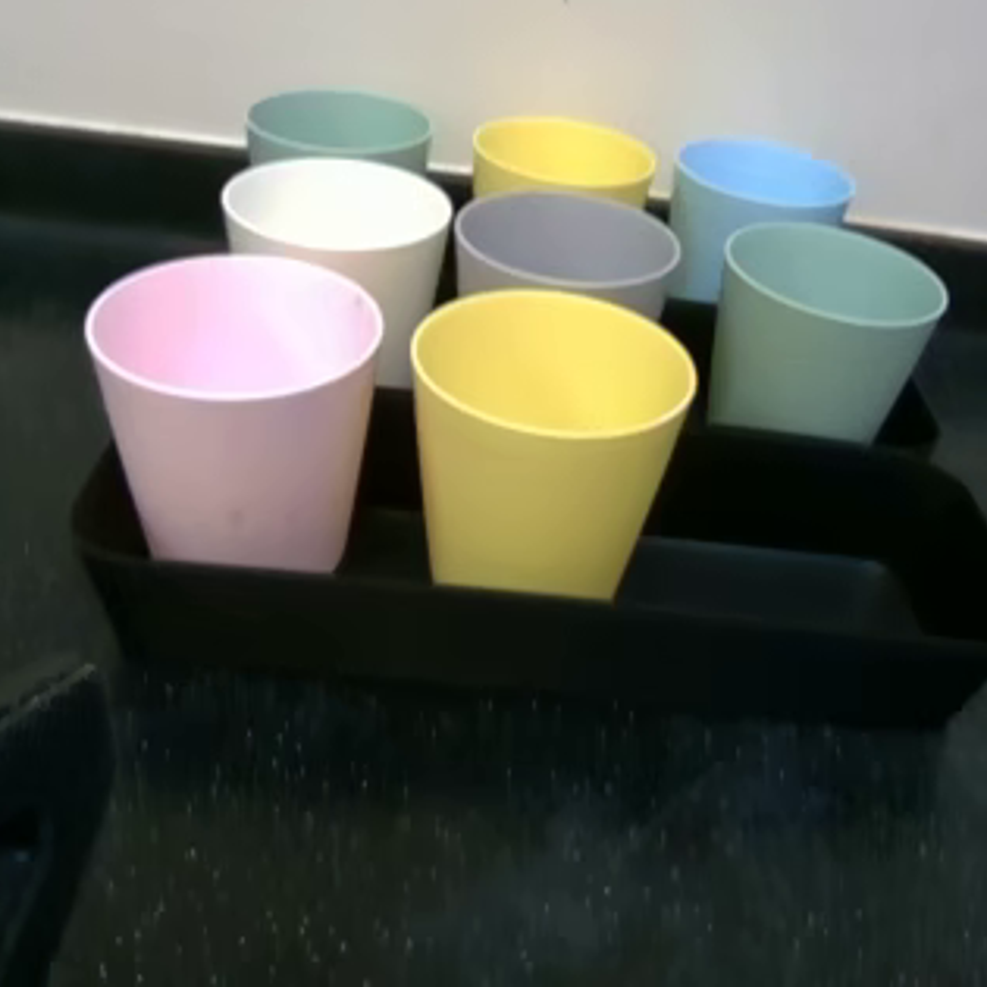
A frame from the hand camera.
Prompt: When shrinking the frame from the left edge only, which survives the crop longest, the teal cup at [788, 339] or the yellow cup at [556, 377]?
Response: The teal cup.

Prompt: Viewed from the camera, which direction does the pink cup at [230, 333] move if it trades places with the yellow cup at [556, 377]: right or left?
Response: Right.

